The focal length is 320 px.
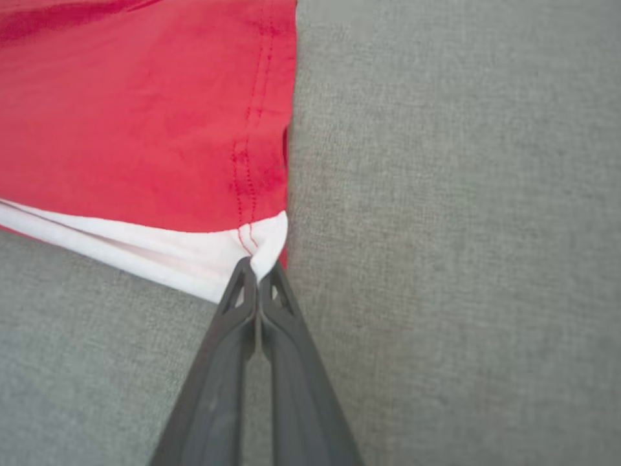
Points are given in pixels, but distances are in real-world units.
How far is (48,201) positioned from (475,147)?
0.169 m

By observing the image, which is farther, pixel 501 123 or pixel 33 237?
pixel 501 123

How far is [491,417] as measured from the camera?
3.48 inches

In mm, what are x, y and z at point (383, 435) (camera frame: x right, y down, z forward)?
(19, 54, 87)

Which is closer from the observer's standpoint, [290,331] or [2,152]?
[290,331]

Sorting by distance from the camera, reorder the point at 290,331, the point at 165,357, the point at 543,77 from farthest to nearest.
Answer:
the point at 543,77, the point at 165,357, the point at 290,331

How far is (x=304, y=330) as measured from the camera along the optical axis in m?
0.072

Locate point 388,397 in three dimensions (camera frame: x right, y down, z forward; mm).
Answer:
(21, 45, 90)

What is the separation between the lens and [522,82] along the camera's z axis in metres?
0.144

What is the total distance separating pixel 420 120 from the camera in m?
0.133

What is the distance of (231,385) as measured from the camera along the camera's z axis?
0.201 feet

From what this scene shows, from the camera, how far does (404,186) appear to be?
0.119 m

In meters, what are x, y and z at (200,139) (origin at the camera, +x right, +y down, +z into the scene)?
(-0.045, -0.038, 0.124)

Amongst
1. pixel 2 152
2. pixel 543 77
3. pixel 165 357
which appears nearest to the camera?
pixel 165 357

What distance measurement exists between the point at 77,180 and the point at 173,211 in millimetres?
46

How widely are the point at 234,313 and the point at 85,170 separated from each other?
0.097 metres

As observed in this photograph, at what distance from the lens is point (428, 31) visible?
0.537 feet

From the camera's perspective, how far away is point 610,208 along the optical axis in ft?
0.379

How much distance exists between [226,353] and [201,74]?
129mm

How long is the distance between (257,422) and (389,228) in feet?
0.239

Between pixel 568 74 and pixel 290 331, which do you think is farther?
pixel 568 74

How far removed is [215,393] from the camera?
5.8 centimetres

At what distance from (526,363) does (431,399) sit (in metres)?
0.028
